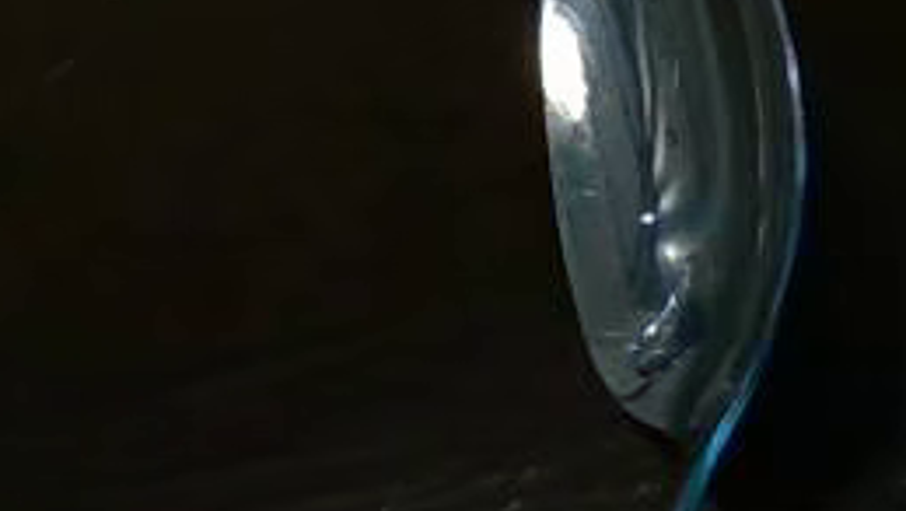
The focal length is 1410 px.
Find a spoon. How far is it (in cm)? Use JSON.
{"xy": [669, 61], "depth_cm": 11.5}
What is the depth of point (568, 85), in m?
0.121
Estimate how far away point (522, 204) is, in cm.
14.6
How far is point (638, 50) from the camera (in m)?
0.117
